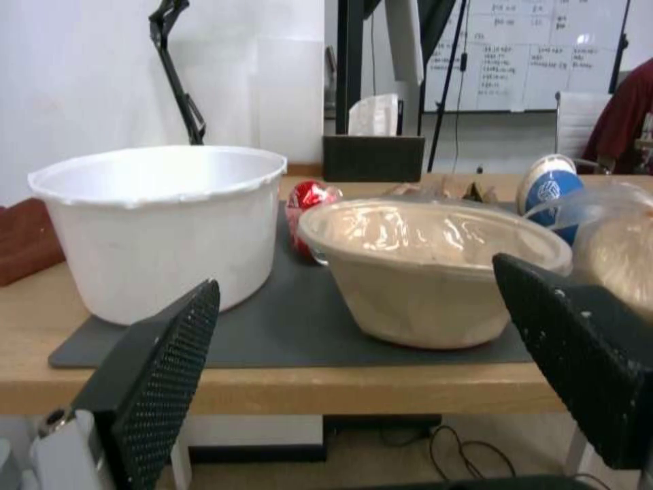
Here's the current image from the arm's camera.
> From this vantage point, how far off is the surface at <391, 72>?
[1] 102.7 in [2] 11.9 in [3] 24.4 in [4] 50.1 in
1
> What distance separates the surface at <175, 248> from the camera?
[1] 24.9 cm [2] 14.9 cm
1
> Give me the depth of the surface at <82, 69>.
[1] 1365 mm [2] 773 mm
2
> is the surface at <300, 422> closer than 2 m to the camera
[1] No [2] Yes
2
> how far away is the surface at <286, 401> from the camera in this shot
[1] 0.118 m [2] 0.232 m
2
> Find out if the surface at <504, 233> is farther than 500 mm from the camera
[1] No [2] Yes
1
